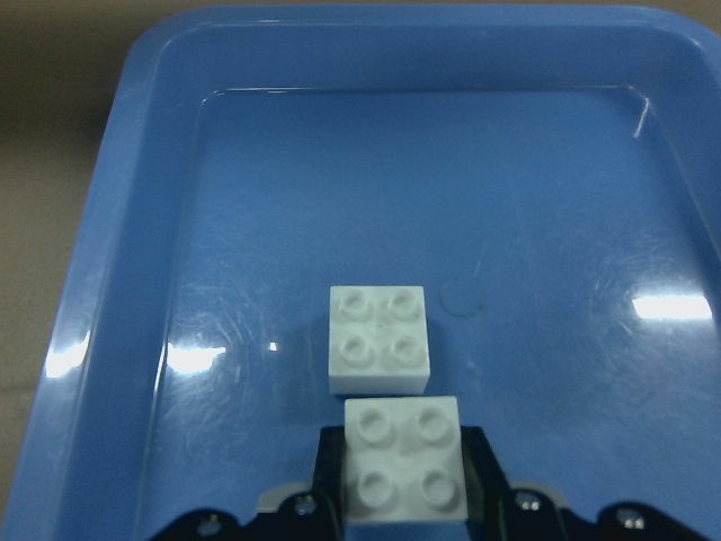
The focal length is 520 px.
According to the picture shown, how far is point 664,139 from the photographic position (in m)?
0.241

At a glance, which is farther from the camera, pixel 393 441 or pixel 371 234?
pixel 371 234

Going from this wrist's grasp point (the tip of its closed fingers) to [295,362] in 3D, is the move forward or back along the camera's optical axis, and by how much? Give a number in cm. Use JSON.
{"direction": "forward", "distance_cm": 2.4}

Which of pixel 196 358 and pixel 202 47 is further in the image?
pixel 202 47

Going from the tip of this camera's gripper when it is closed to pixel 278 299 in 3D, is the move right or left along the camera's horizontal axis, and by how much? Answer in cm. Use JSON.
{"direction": "left", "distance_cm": 4.3}

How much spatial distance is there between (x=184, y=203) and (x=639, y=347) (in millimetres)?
185

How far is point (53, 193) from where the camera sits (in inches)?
8.71

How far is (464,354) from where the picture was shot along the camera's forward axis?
0.615ft

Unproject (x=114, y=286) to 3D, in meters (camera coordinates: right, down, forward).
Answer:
(-0.081, 0.005, 0.170)

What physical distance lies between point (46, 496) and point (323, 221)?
13.0 centimetres

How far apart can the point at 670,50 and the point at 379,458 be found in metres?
0.227

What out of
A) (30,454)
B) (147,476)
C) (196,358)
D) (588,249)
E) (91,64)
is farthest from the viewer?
(91,64)

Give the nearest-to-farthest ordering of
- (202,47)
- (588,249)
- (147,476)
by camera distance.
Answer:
(147,476) < (588,249) < (202,47)

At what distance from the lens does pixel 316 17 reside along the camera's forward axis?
0.233m

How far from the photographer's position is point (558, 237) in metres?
0.214

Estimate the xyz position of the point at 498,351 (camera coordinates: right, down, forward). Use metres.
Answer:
(0.049, 0.029, 0.188)

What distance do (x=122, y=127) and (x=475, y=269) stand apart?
14.7 cm

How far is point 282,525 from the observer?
0.347 ft

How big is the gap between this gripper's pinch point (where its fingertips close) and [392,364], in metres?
0.029

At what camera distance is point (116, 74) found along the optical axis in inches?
10.18

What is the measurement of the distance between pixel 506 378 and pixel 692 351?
7.0 cm

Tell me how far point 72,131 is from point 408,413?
0.202m

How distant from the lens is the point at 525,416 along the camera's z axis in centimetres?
17.7

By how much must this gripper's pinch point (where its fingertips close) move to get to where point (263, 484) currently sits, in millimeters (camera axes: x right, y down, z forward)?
(-43, 9, 4)

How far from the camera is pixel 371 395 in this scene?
17.7 cm

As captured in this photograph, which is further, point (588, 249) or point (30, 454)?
point (588, 249)

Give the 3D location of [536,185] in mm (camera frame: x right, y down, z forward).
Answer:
(75, -37, 227)
